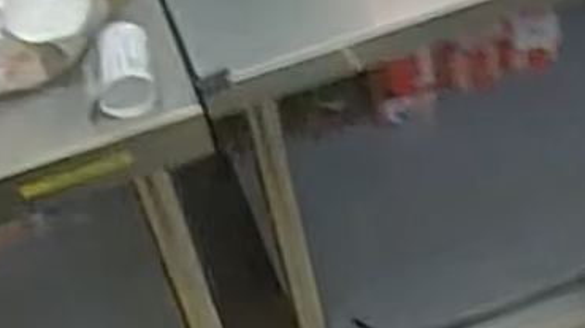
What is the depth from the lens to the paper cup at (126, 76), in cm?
96.6
